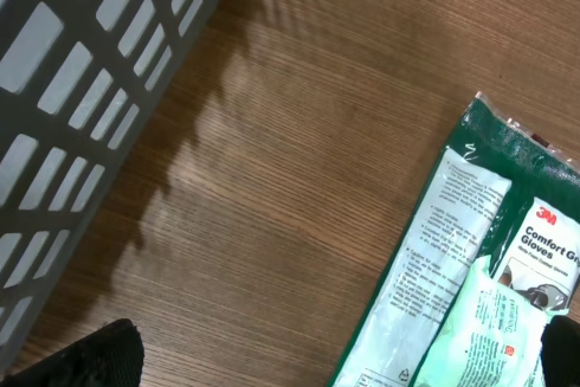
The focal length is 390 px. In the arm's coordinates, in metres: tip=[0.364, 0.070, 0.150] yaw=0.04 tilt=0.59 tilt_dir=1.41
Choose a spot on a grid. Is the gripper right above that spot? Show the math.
Grid: pixel (75, 53)
Where the gripper would land: (308, 285)
Offset right in the picture ~ -0.089 m
Offset up in the picture ~ 0.091 m
Picture right, in the arm's axes = (cos(yaw), sin(yaw)) = (cos(0.04), sin(0.04)) = (0.999, 0.040)
Picture up, in the arm's axes = (-sin(yaw), cos(yaw)) = (-0.040, 0.999)
Move = offset right * picture right + offset up * picture up = -0.089 * (0.999, 0.040) + 0.091 * (-0.040, 0.999) = (-0.093, 0.087) m
Goal = tip + move = (0.364, 0.070) + (-0.093, 0.087) = (0.271, 0.157) m
Length of the move = sqrt((-0.093)**2 + 0.087**2) = 0.127 m
Lined up (within 0.02 m)? 0.127 >= 0.02, so no
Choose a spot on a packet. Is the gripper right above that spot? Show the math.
Packet: pixel (509, 197)
Where the gripper would land: (308, 285)
Offset right in the picture ~ 0.139 m
Offset up in the picture ~ 0.061 m
Picture right, in the arm's axes = (cos(yaw), sin(yaw)) = (cos(0.04), sin(0.04)) = (0.999, 0.040)
Picture up, in the arm's axes = (-sin(yaw), cos(yaw)) = (-0.040, 0.999)
Move = offset right * picture right + offset up * picture up = 0.139 * (0.999, 0.040) + 0.061 * (-0.040, 0.999) = (0.136, 0.066) m
Goal = tip + move = (0.364, 0.070) + (0.136, 0.066) = (0.500, 0.136) m
Length of the move = sqrt(0.136**2 + 0.066**2) = 0.151 m
Lined up (within 0.02 m)? 0.151 >= 0.02, so no
